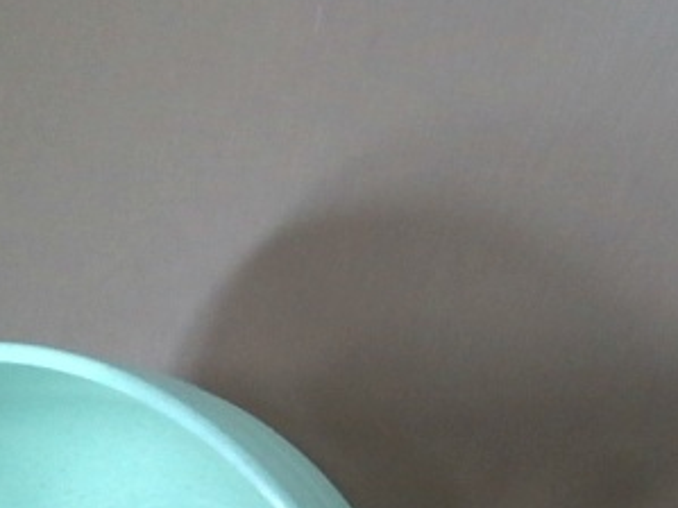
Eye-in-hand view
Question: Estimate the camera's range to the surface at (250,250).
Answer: 21.3 centimetres

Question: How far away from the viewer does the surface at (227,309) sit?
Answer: 21.6 centimetres

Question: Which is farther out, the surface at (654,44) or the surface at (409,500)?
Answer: the surface at (409,500)

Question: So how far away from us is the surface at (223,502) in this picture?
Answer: 17.8 centimetres

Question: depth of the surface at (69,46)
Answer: 22.5 centimetres

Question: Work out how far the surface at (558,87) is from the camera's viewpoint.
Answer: 18.3 centimetres

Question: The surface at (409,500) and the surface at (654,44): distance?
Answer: 11.5 centimetres

